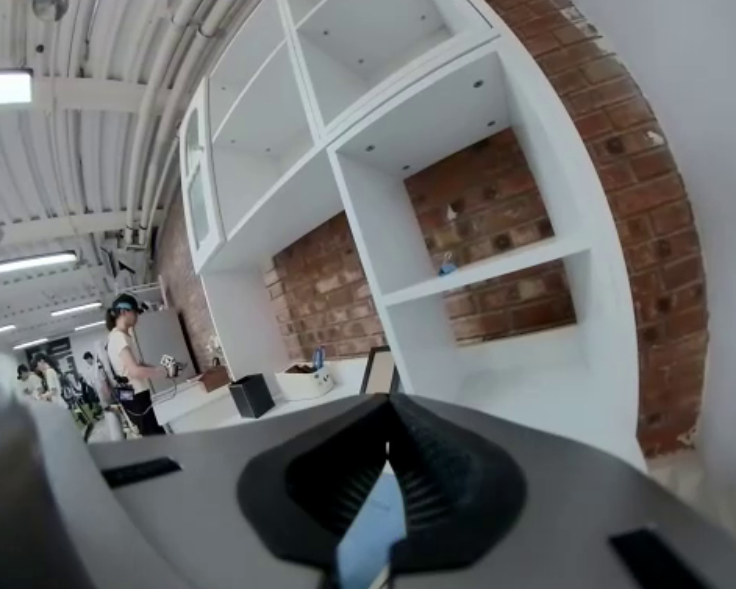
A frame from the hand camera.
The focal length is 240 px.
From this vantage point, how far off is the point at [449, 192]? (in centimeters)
About 50.9 centimetres from the camera.

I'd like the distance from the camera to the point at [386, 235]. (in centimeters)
Roughly 37.1 centimetres from the viewpoint.

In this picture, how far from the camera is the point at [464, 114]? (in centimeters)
That's 28.9 centimetres.

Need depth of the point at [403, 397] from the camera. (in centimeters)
10.3 centimetres, roughly.

